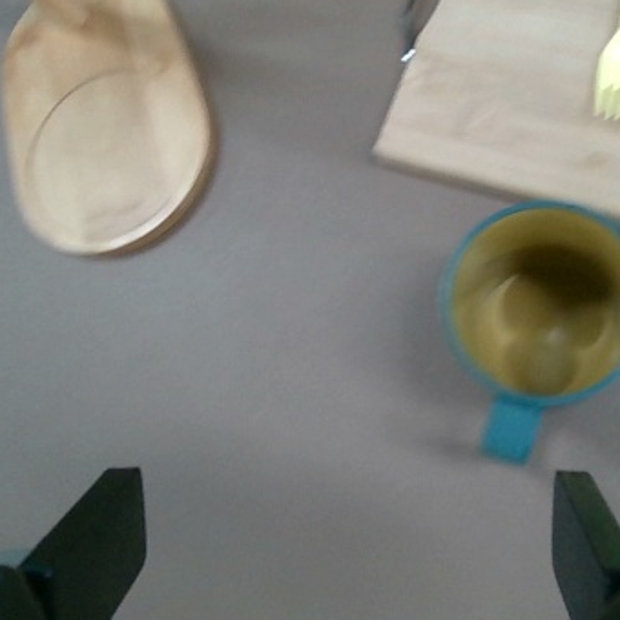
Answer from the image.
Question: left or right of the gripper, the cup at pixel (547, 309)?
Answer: Right

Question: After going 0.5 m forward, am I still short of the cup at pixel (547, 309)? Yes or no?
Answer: No

